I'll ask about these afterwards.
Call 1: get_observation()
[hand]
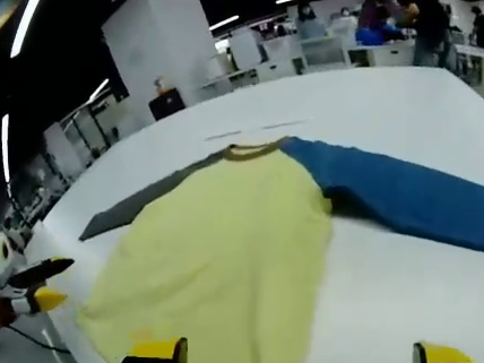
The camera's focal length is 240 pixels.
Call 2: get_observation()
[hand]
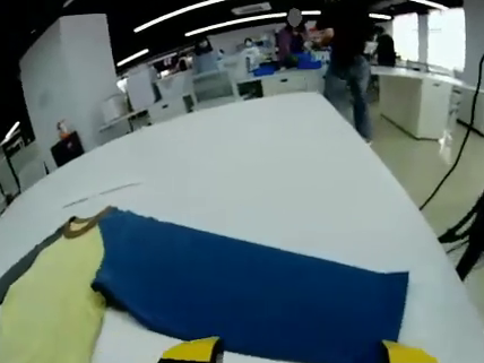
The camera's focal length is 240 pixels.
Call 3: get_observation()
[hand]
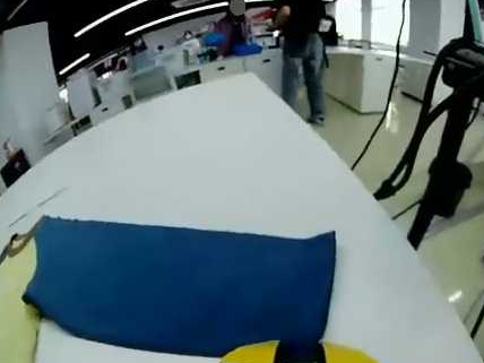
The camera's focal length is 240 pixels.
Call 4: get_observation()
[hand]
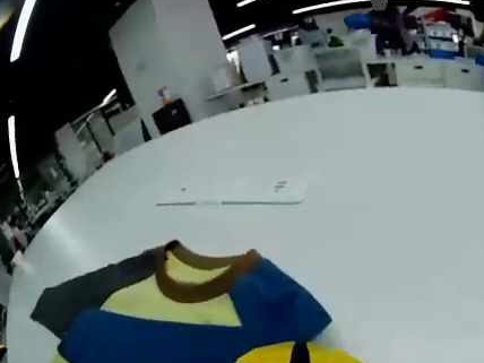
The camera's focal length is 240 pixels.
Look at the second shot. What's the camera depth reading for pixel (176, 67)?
Maybe 436.9 centimeters.

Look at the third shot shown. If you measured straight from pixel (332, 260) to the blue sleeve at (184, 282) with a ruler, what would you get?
The distance is about 10.5 centimeters.

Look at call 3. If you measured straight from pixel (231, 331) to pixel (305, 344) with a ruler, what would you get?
Close to 4.5 centimeters.

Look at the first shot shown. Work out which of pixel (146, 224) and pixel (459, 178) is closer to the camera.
Pixel (459, 178) sits closer.

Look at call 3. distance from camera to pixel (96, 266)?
The camera is 19.6 centimeters from pixel (96, 266).

